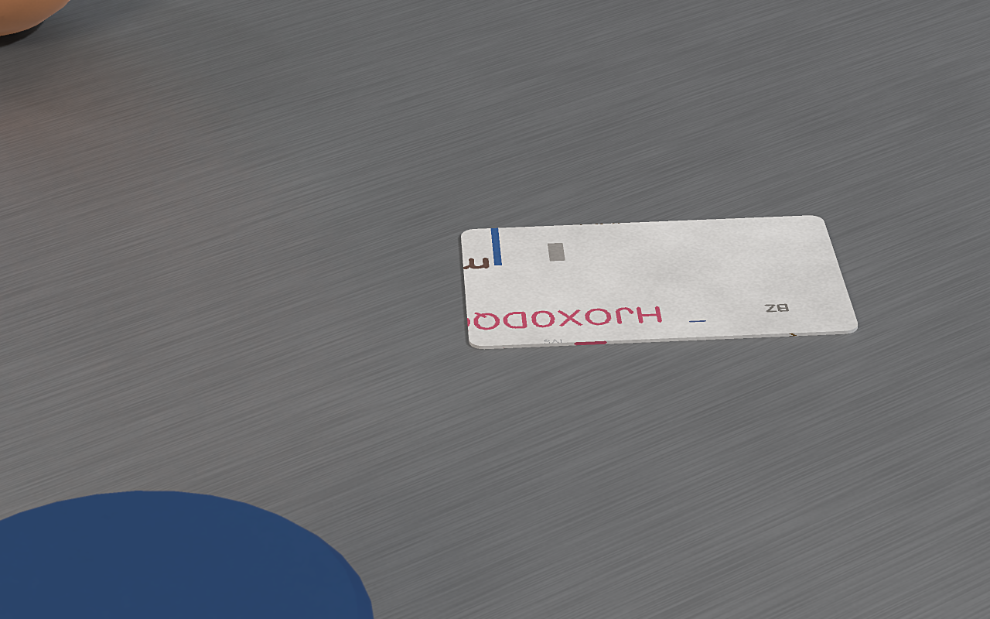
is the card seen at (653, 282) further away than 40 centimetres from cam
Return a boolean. true
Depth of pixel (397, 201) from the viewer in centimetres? 63.5 centimetres
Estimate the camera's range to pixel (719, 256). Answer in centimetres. 60.6 centimetres
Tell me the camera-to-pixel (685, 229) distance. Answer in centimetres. 61.8 centimetres
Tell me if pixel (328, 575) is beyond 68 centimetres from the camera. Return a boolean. false
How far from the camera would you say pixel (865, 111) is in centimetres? 67.3 centimetres
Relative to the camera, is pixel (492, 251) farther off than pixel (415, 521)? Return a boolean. true
